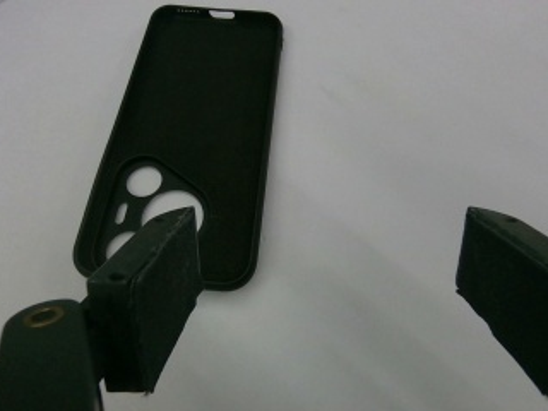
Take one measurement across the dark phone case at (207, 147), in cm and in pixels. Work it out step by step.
Actual size ≈ 8.0 cm
Edge pixels: (111, 136), (266, 154)
Size in the image = √((266 − 111)² + (154 − 136)²) = 156 px
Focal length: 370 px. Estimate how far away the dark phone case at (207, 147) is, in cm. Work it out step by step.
Distance = focal length × actual size / size in the image = 370 × 8.0 / 156 = 19.0 cm
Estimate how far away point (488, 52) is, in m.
0.228
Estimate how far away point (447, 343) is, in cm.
15.9
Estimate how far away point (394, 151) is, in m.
0.197
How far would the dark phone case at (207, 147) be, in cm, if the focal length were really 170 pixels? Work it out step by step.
Distance = focal length × actual size / size in the image = 170 × 8.0 / 156 = 8.7 cm
